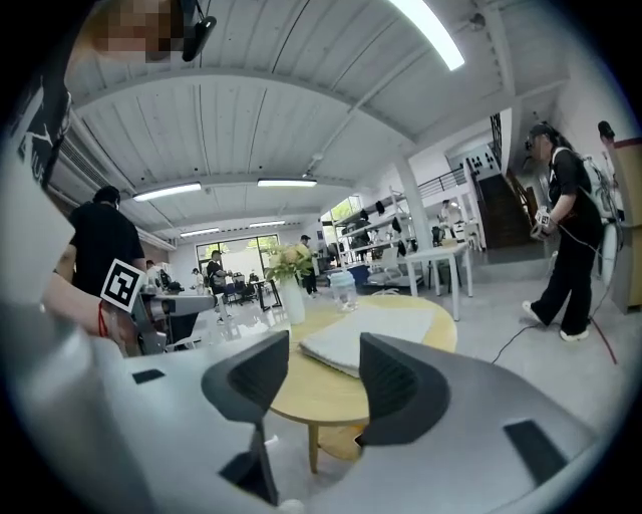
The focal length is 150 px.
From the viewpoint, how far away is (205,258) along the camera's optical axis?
458.2 cm

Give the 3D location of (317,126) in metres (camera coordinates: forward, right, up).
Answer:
(1.869, -0.095, 2.010)

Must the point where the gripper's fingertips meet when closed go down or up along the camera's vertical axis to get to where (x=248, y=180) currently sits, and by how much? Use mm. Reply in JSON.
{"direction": "up", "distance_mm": 1600}

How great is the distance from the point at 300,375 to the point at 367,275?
2.988 metres

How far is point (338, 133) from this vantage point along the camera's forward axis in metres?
2.048

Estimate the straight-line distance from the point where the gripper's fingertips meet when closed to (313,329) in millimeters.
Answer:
410

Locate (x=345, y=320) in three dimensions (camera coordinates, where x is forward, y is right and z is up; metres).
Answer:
(0.445, 0.067, -0.192)

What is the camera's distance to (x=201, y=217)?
361.3 cm

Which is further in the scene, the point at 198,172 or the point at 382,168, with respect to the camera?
the point at 382,168

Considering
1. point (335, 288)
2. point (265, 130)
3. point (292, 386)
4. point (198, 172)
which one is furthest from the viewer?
point (198, 172)

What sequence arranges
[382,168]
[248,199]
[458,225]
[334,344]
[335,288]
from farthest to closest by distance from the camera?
[458,225], [248,199], [382,168], [335,288], [334,344]

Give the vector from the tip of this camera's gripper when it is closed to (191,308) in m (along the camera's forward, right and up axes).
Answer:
(0.079, -0.201, -0.025)

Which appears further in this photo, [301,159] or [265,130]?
[301,159]

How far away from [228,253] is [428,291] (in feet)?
19.213

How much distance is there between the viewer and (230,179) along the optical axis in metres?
2.425

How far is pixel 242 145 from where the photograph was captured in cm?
185.4

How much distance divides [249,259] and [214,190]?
2.828 metres

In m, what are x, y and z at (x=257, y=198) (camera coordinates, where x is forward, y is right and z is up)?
(3.662, -1.765, 1.610)

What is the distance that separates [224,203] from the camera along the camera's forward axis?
3.391 meters

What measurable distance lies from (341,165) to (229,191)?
2631mm

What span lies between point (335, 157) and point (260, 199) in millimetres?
2276

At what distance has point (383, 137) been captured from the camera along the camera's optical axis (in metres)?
2.248

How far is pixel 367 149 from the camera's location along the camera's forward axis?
259.8 cm

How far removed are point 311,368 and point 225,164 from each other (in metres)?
3.165

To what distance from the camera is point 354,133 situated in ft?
6.893

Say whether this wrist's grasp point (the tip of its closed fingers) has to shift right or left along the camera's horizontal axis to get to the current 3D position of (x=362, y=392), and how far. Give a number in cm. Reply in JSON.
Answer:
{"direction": "right", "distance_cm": 6.9}

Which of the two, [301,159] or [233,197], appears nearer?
[301,159]
